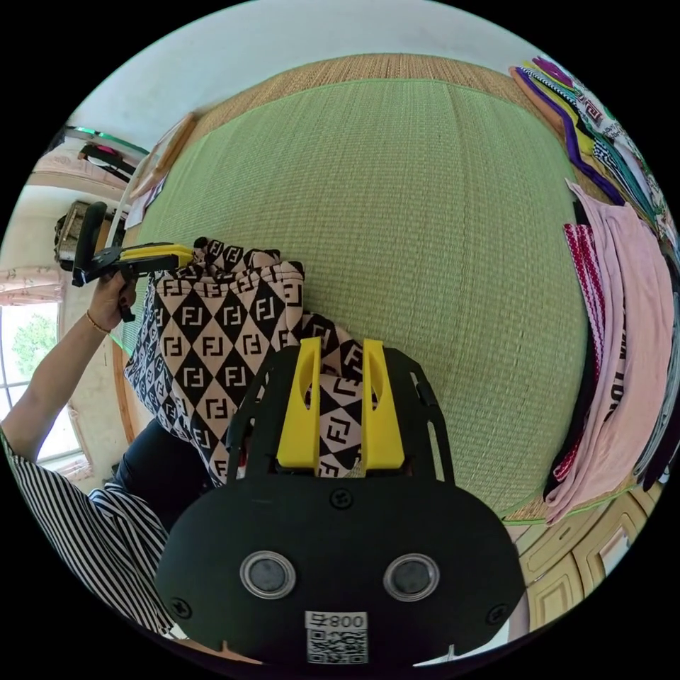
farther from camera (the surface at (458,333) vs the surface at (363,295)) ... the surface at (363,295)
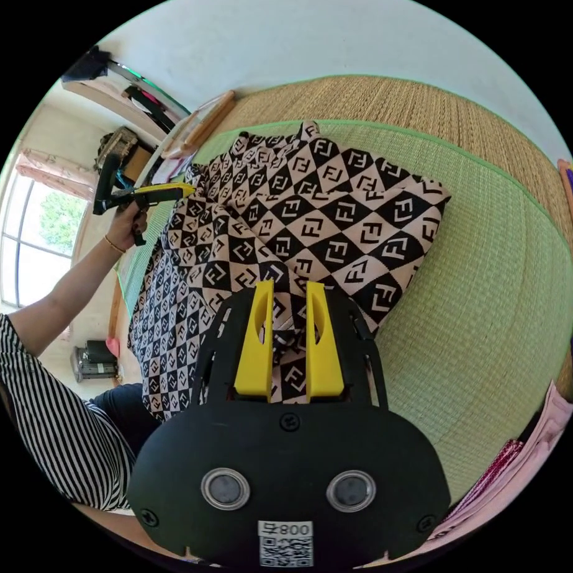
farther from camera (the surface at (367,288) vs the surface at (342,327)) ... the surface at (367,288)
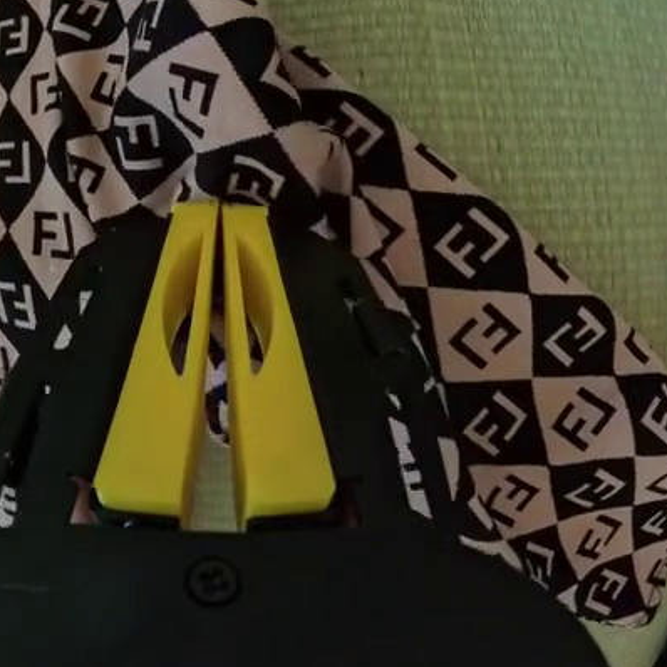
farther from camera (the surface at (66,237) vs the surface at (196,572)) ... the surface at (66,237)
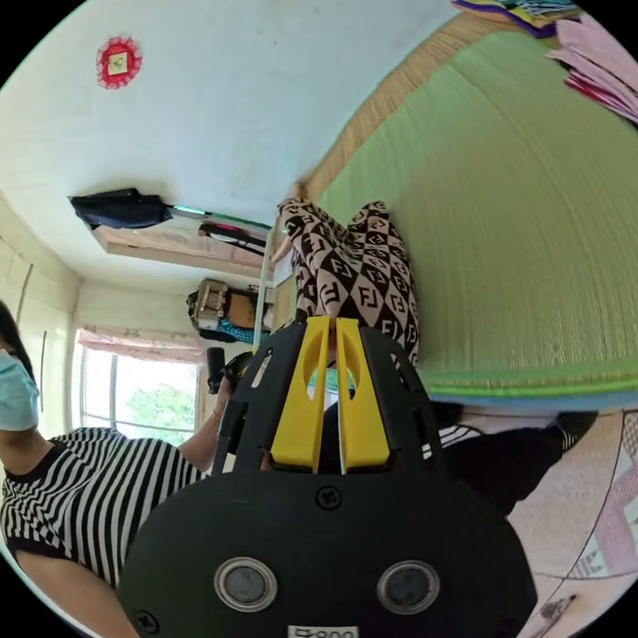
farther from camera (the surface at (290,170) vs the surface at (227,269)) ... the surface at (227,269)
